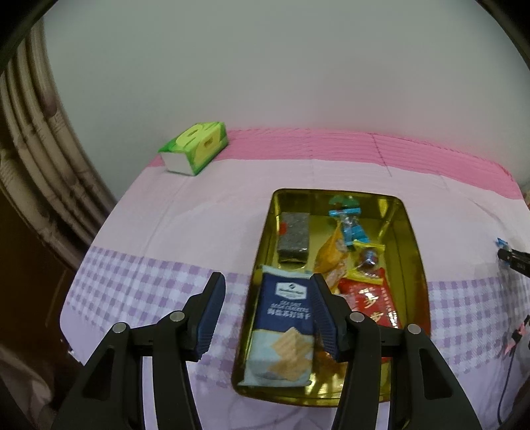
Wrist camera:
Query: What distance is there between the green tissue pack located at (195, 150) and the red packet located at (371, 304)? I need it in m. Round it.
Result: 0.39
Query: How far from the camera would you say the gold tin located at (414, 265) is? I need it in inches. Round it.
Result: 7
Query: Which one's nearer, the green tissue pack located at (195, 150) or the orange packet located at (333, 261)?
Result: orange packet
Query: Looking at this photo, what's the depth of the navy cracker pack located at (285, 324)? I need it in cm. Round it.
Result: 16
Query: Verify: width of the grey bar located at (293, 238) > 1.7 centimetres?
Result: Yes
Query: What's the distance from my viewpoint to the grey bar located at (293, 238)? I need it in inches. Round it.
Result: 9
